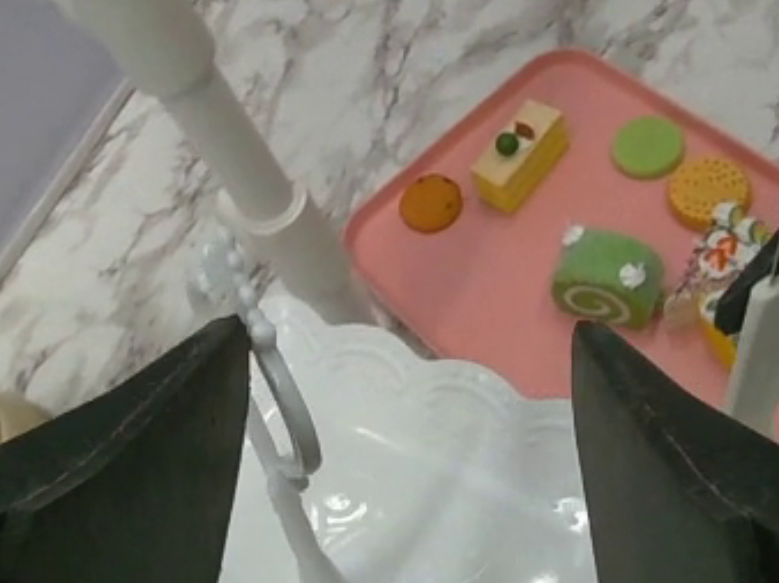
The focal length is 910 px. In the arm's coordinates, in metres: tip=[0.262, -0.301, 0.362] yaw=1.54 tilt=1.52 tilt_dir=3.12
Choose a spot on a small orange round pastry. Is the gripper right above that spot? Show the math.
Small orange round pastry: at (429, 206)
Where the gripper would land: (526, 525)
Offset right in the picture ≈ -0.096 m
Offset up in the picture ≈ 0.288 m
Picture right, in the arm's axes = (cos(yaw), sin(yaw)) = (cos(1.54), sin(1.54)) = (0.031, 1.000)
Picture up, in the arm's axes = (-sin(yaw), cos(yaw)) = (-1.000, 0.031)
Move = offset right · picture right + offset up · picture up = -0.096 · (0.031, 1.000) + 0.288 · (-1.000, 0.031) = (-0.291, -0.087) m
Goal = tip + move = (0.262, -0.301) + (-0.291, -0.087) = (-0.029, -0.388) m
Length of the move = √((-0.291)² + (-0.087)²) = 0.304 m
Lined up (within 0.02 m)? 0.304 ≥ 0.02, so no
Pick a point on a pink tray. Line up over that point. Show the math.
Pink tray: at (471, 284)
Where the gripper would land: (526, 525)
Offset right in the picture ≈ -0.071 m
Offset up in the picture ≈ 0.229 m
Picture right, in the arm's axes = (cos(yaw), sin(yaw)) = (cos(1.54), sin(1.54)) = (0.031, 1.000)
Picture up, in the arm's axes = (-sin(yaw), cos(yaw)) = (-1.000, 0.031)
Move = offset right · picture right + offset up · picture up = -0.071 · (0.031, 1.000) + 0.229 · (-1.000, 0.031) = (-0.231, -0.064) m
Goal = tip + move = (0.262, -0.301) + (-0.231, -0.064) = (0.031, -0.365) m
Length of the move = √((-0.231)² + (-0.064)²) = 0.240 m
Lined up before the move (within 0.02 m)? 0.240 ≥ 0.02, so no
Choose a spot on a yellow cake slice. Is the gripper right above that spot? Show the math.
Yellow cake slice: at (517, 160)
Where the gripper would land: (526, 525)
Offset right in the picture ≈ -0.032 m
Offset up in the picture ≈ 0.290 m
Picture right, in the arm's axes = (cos(yaw), sin(yaw)) = (cos(1.54), sin(1.54)) = (0.031, 1.000)
Picture up, in the arm's axes = (-sin(yaw), cos(yaw)) = (-1.000, 0.031)
Move = offset right · picture right + offset up · picture up = -0.032 · (0.031, 1.000) + 0.290 · (-1.000, 0.031) = (-0.291, -0.023) m
Goal = tip + move = (0.262, -0.301) + (-0.291, -0.023) = (-0.029, -0.324) m
Length of the move = √((-0.291)² + (-0.023)²) = 0.292 m
Lined up (within 0.02 m)? 0.292 ≥ 0.02, so no
